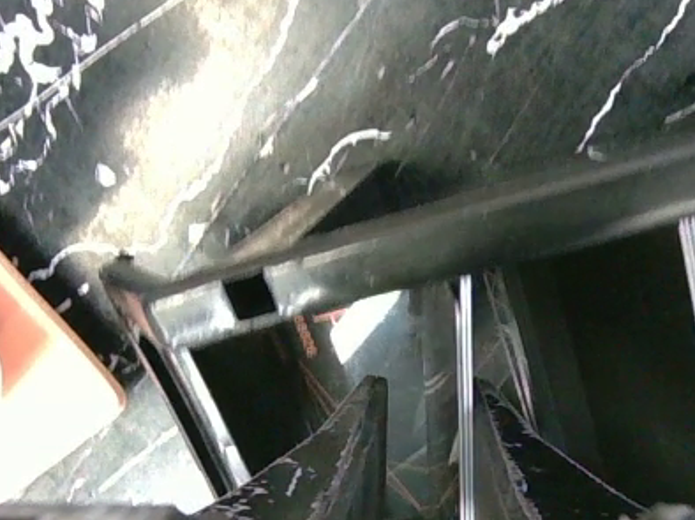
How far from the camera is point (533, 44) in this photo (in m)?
0.155

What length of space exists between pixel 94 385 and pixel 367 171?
9.6 centimetres

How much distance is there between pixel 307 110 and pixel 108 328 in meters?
0.086

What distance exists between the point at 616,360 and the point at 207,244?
109 mm

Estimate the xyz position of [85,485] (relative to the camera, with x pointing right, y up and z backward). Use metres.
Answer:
(-0.082, -0.071, -0.224)

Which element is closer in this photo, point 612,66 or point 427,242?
point 427,242

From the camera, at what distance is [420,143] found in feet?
0.551

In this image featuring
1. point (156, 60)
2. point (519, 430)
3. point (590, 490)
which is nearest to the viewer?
point (590, 490)

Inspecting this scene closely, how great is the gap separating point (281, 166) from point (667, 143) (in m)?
0.107

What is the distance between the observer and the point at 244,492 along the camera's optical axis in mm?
88

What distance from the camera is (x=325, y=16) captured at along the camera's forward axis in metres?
0.165

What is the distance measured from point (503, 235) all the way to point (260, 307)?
0.037 m

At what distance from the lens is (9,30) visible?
0.184 meters

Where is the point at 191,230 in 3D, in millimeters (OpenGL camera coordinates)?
(-40, 8, -189)

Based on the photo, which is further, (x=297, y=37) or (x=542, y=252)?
(x=297, y=37)

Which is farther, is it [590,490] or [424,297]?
[424,297]

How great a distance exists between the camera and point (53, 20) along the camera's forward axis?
180mm

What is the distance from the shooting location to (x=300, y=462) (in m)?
0.098

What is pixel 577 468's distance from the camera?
0.295 feet

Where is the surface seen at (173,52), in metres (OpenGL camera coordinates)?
(-0.041, 0.050, -0.176)

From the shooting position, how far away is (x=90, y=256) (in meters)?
0.198

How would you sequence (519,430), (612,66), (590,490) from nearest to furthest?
(590,490) < (519,430) < (612,66)
